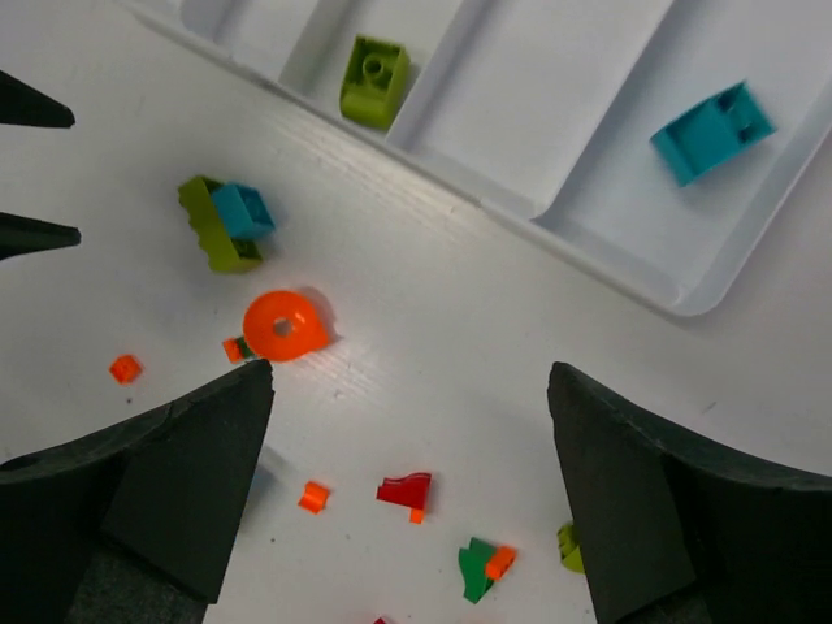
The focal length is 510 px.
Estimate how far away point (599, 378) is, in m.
0.317
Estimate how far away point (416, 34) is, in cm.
32.5
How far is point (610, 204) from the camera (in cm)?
30.8
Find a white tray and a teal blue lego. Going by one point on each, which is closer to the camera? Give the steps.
White tray: pixel (536, 104), depth ≈ 31.3 cm
Teal blue lego: pixel (726, 122), depth ≈ 24.9 cm
Depths: 24.9 < 31.3
Closer: teal blue lego
